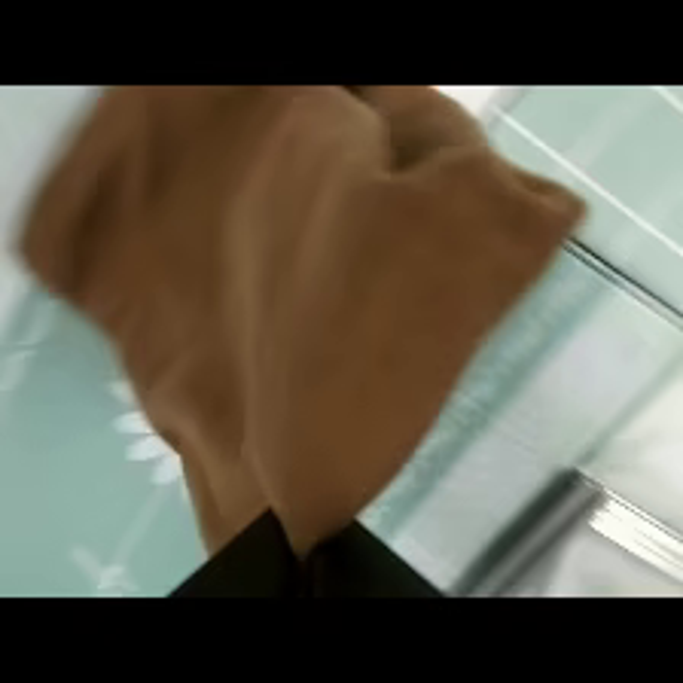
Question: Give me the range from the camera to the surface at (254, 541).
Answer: Its depth is about 159 mm.

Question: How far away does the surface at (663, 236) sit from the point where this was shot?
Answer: Looks like 380 mm.

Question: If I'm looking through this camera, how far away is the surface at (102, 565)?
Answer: About 473 mm.

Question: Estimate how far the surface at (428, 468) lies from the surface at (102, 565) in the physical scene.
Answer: Roughly 228 mm in a straight line.

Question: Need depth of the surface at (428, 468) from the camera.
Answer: 438 mm from the camera.

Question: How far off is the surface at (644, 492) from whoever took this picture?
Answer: It's roughly 428 mm from the lens.

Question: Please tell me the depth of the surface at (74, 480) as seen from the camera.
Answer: I'd estimate 456 mm.

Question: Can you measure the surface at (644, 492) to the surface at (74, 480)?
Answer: About 359 mm.

